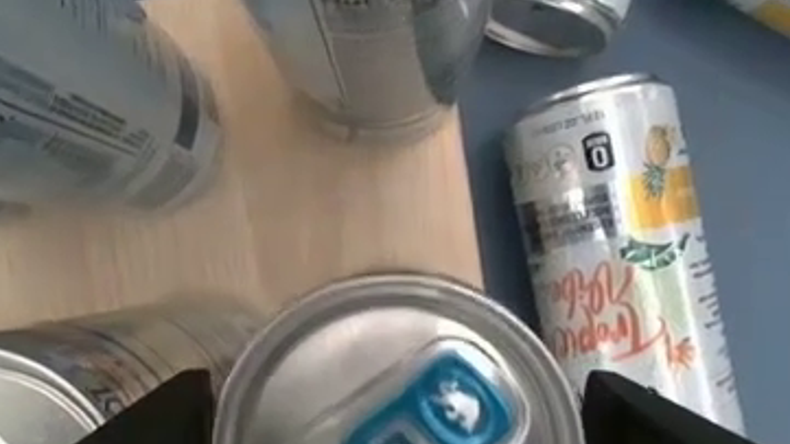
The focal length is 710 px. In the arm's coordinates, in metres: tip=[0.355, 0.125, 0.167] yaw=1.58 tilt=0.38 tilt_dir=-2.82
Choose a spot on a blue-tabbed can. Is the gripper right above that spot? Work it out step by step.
Blue-tabbed can: at (395, 442)
Spot straight below the gripper: (410, 400)
Offset right in the picture: about -0.002 m
Offset up in the picture: about -0.003 m
Picture right, in the arm's axes = (cos(yaw), sin(yaw)) = (cos(1.58), sin(1.58)) = (-0.009, 1.000)
Picture up, in the arm's axes = (-sin(yaw), cos(yaw)) = (-1.000, -0.009)
Move = offset right * picture right + offset up * picture up = -0.002 * (-0.009, 1.000) + (-0.003) * (-1.000, -0.009) = (0.003, -0.002) m
Target = tip + move = (0.355, 0.125) + (0.003, -0.002) = (0.358, 0.123) m
Distance to move = sqrt(0.003^2 + (-0.002)^2) = 0.004 m
Lined up (within 0.02 m)? 0.004 < 0.02, so yes
